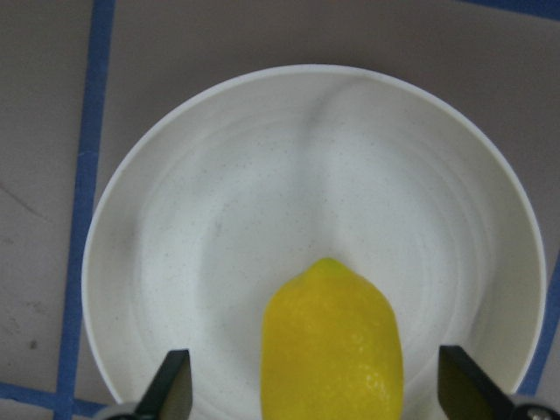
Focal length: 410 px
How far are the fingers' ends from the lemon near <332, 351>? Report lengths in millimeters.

About 21mm

